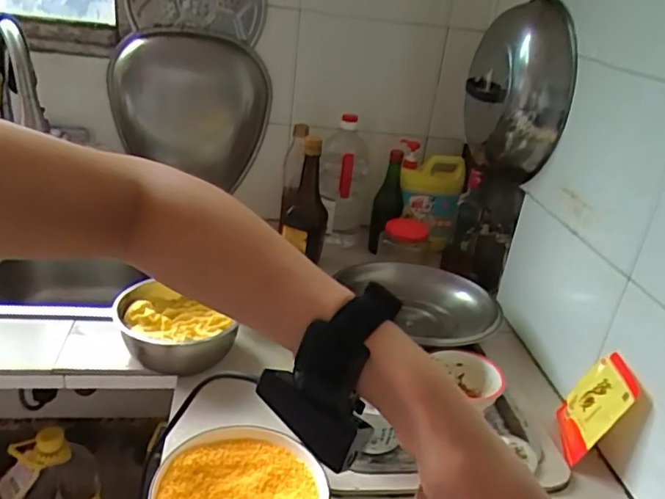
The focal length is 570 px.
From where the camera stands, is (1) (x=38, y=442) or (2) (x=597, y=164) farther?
(1) (x=38, y=442)

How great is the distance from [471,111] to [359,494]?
28.99 inches

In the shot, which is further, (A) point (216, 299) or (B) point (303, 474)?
(B) point (303, 474)

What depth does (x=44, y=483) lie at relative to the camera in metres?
1.179

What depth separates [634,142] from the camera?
0.790 m

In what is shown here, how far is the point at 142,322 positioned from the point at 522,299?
685 mm

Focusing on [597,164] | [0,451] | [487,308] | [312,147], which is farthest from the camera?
[0,451]

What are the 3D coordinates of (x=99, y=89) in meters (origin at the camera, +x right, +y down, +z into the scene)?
(-0.521, -0.358, 1.267)

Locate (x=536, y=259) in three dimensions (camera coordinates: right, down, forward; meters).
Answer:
(0.369, 0.018, 1.028)

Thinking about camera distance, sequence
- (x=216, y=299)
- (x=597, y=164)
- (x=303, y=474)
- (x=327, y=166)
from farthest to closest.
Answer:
(x=327, y=166) > (x=597, y=164) > (x=303, y=474) > (x=216, y=299)

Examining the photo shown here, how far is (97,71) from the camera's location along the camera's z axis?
4.077ft

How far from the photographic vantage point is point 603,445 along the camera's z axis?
0.763 metres

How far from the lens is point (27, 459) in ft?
3.585

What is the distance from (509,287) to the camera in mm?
1110

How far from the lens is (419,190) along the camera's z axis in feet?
4.369

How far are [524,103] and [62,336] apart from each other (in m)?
0.909

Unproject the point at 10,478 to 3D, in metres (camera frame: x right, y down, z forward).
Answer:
(-0.634, 0.452, 1.117)

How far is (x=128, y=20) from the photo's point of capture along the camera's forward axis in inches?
46.31

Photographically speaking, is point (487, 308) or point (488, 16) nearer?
point (487, 308)

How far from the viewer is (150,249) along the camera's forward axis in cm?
32.1

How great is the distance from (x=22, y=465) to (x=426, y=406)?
1.118 meters

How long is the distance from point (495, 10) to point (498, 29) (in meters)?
0.215

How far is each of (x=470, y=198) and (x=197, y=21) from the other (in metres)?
0.686
